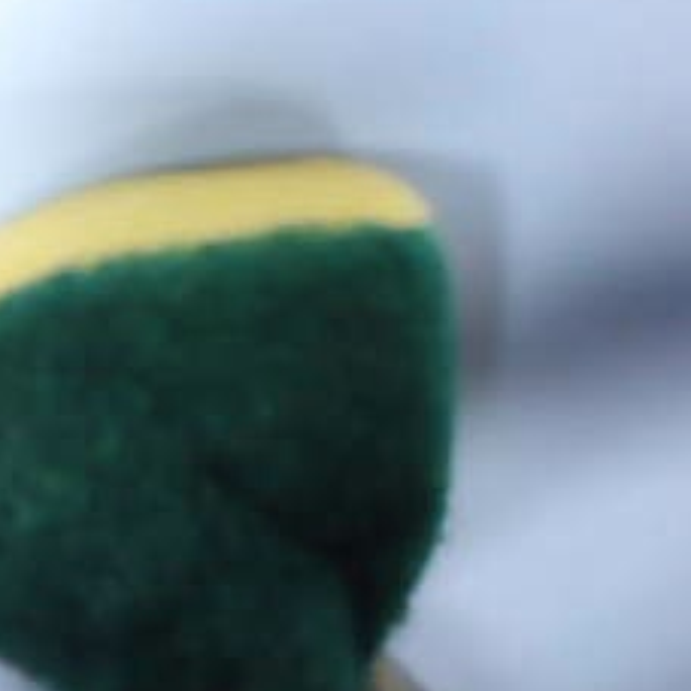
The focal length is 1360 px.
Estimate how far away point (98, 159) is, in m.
0.131
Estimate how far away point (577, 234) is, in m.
0.139
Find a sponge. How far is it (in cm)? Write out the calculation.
Location: (128, 453)
Edge pixels: (25, 671), (254, 166)
Span in pixels = sqrt((254 - 25)**2 + (671 - 166)**2) = 554 px
Real span ~ 5.2 cm
Distance from the camera = focal length * real span / span in pixels = 1360 * 5.2 / 554 = 12.8 cm
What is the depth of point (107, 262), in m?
0.124
